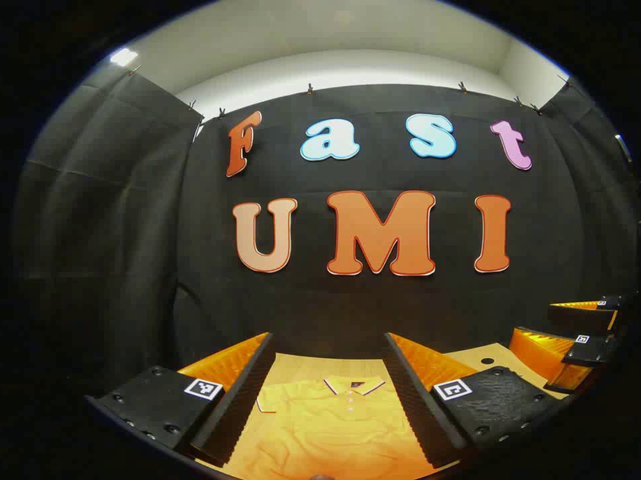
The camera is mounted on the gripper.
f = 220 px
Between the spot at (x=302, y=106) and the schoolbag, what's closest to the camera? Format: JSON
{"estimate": null}
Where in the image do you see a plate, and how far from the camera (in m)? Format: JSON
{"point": null, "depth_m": null}
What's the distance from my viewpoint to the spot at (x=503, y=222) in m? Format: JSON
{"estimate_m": 0.572}
